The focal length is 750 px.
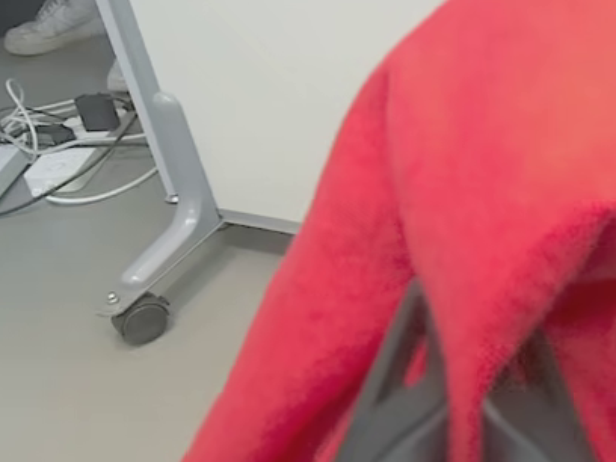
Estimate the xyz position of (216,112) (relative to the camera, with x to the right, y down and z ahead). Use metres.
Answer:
(-0.102, -0.137, 0.905)

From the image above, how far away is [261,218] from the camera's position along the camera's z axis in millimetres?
973

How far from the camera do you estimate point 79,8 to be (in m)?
2.034

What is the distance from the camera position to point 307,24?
2.497ft

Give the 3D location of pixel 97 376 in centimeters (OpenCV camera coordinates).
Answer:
(-23.6, 16.8, 90.8)

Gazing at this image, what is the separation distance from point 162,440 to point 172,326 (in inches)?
7.12

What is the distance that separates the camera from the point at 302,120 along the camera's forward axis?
2.745 ft

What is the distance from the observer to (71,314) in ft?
3.323

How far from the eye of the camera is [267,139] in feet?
2.895

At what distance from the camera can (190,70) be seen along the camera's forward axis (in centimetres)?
88.5

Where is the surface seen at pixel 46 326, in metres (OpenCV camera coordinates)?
(-0.322, 0.122, 1.008)

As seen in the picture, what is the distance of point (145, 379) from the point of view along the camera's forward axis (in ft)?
2.903

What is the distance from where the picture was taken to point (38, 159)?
137.1 cm
